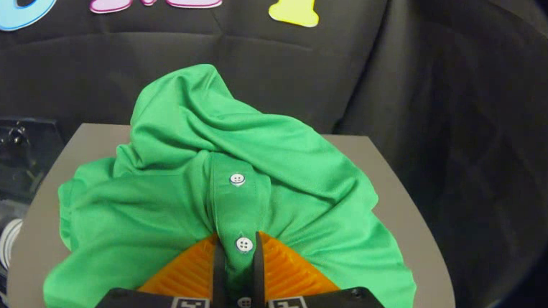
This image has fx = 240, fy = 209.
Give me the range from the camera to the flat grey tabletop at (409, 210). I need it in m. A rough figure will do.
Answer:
0.20
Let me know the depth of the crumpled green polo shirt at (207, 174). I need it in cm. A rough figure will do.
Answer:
16
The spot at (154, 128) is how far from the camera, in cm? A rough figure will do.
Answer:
16
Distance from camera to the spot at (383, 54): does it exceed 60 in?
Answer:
No
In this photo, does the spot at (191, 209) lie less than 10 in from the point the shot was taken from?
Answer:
Yes
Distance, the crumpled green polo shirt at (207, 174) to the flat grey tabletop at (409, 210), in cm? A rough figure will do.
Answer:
19
